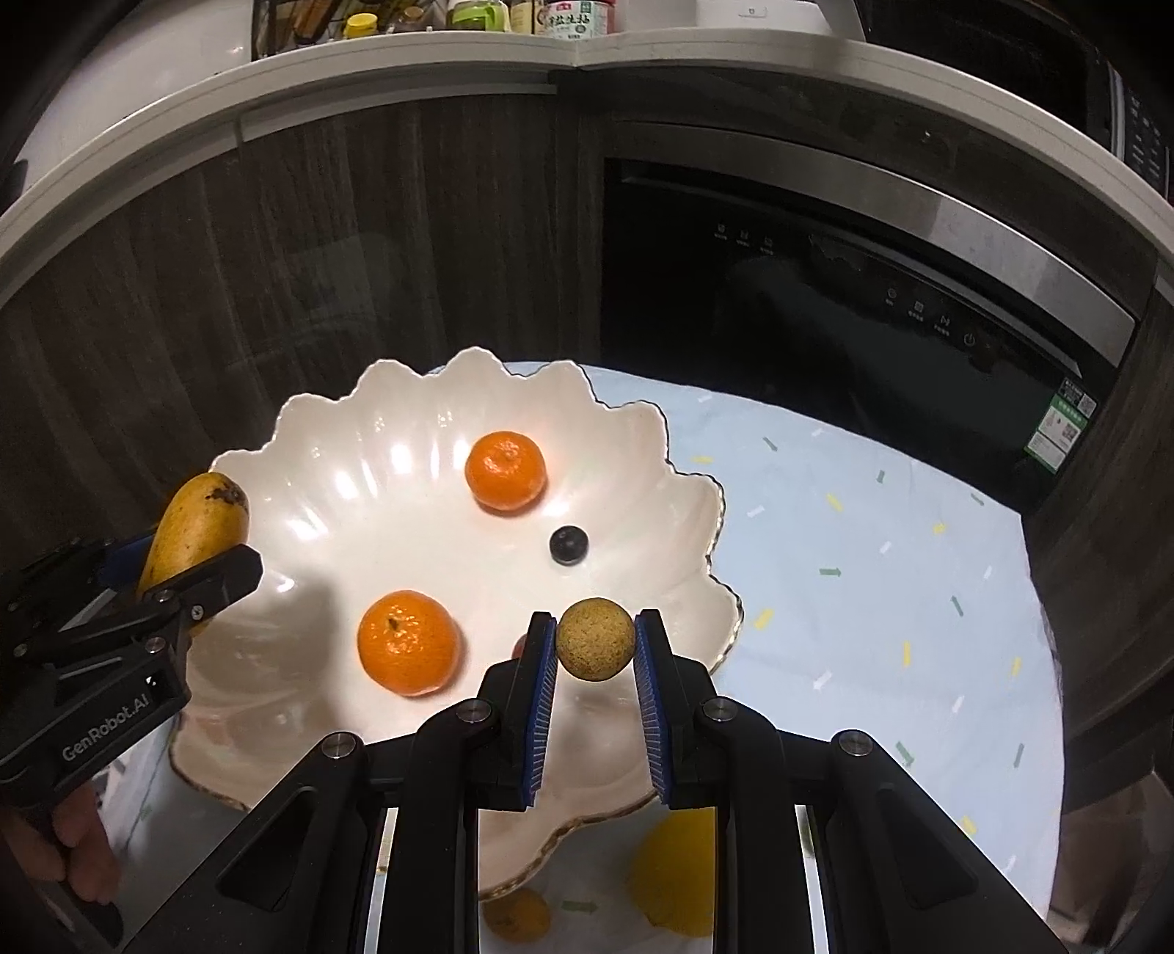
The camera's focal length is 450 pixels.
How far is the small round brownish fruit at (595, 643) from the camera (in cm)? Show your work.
Physical size: about 2.2 cm
Opposite edges: (595, 597), (595, 682)
Apparent size = 682 - 597 = 85 px
Distance = focal length * physical size / apparent size = 450 * 2.2 / 85 = 11.6 cm
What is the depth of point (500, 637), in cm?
21.2
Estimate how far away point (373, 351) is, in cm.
43.2
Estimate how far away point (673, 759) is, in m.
0.07
